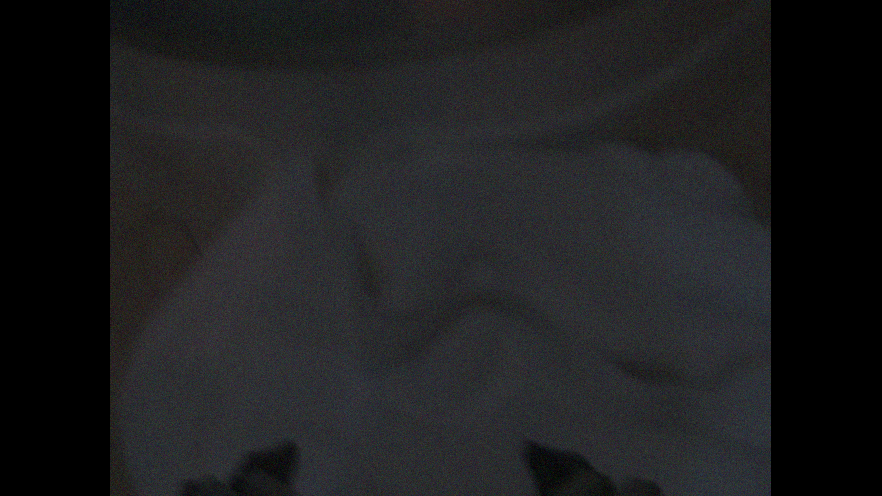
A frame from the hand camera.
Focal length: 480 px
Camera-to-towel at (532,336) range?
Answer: 27.6 cm
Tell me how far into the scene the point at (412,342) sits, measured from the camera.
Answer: 33.0 cm
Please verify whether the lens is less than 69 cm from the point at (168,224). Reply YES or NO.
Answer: YES
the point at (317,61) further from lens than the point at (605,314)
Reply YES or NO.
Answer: YES
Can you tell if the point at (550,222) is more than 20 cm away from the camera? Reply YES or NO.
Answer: YES
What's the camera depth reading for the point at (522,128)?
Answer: 42.2 cm
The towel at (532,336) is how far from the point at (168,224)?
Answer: 44.2 cm
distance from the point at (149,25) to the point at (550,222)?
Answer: 37.1 cm
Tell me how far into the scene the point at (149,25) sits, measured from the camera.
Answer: 42.0 cm
